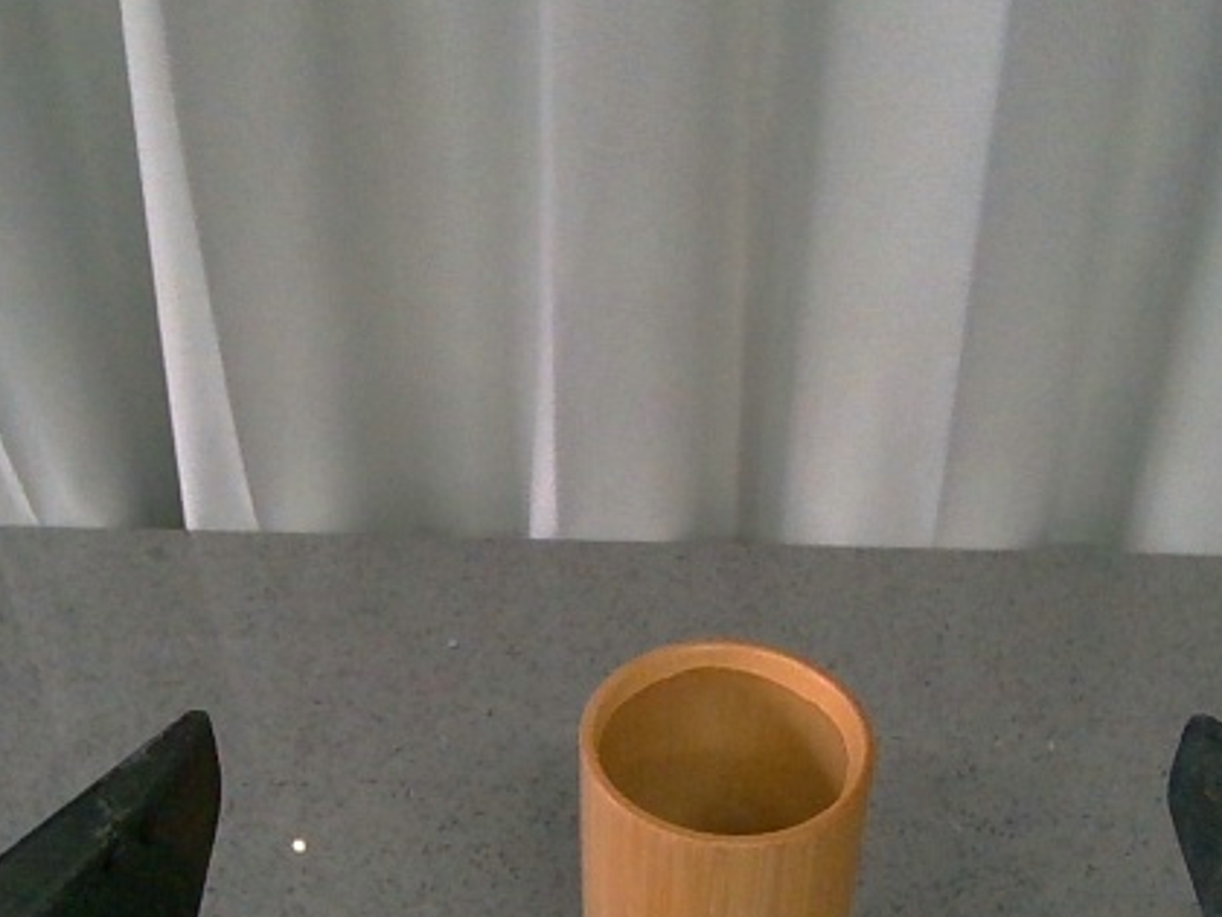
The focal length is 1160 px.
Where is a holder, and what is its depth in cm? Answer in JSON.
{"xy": [720, 880], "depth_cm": 30.0}
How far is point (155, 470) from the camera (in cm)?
68.6
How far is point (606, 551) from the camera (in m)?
0.65
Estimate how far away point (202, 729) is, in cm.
10.1
